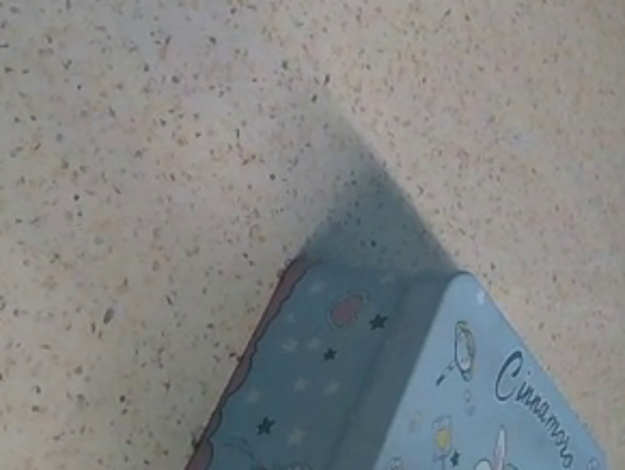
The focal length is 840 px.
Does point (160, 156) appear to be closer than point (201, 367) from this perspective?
Yes

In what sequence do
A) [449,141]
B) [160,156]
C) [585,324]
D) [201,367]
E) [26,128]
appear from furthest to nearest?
[585,324] > [449,141] > [201,367] > [160,156] > [26,128]

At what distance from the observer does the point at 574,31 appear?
0.54 m

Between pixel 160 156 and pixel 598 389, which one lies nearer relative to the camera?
pixel 160 156

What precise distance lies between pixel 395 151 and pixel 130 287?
0.16 m

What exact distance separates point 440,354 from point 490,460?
0.06 m

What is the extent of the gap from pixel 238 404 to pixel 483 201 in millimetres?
207

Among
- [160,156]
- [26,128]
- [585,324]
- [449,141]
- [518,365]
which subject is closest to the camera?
[26,128]

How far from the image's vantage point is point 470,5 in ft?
1.45

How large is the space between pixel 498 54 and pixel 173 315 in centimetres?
26.1

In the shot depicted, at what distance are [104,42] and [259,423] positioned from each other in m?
0.14

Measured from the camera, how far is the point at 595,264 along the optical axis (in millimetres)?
582

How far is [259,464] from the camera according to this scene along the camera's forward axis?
0.955ft

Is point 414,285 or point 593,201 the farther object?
point 593,201

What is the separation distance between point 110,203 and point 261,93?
0.272ft

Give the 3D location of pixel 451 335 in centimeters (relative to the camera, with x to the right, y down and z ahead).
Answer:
(4.6, 3.4, 29.5)

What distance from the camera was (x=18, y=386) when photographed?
251 mm

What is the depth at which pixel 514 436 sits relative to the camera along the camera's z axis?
334mm

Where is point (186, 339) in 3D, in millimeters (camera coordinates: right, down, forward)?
(-46, 38, 303)

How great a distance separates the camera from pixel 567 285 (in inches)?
21.68

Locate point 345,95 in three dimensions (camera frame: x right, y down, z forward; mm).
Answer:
(14, -61, 366)

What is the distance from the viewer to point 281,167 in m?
0.34

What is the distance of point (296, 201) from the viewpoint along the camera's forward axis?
34.5 cm
